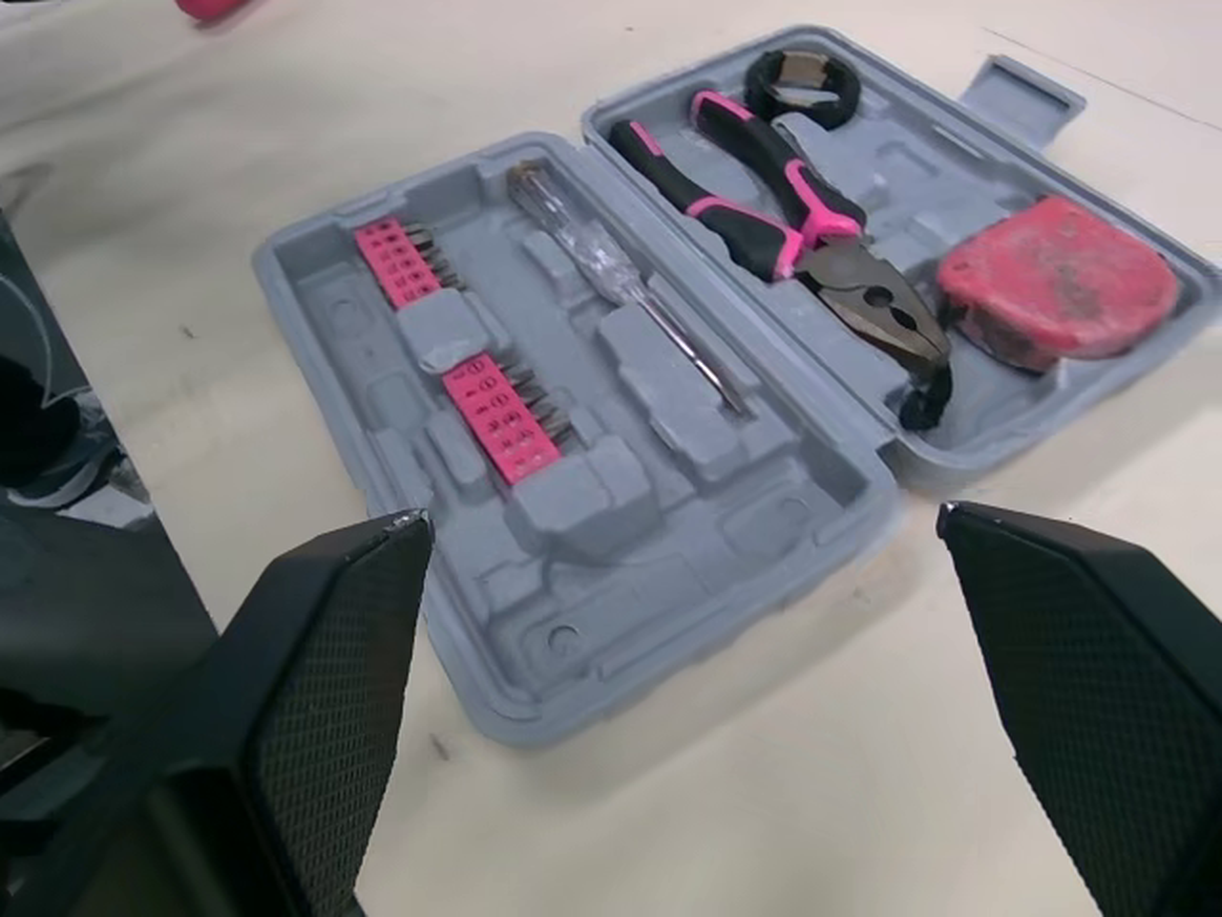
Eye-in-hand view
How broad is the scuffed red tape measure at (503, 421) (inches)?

0.6 in.

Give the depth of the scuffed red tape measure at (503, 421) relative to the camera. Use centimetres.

21.3 cm.

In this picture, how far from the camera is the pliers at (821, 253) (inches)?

9.7 in.

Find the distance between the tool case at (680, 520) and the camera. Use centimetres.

20.1 cm.

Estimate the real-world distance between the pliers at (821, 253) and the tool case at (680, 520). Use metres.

0.108 m.

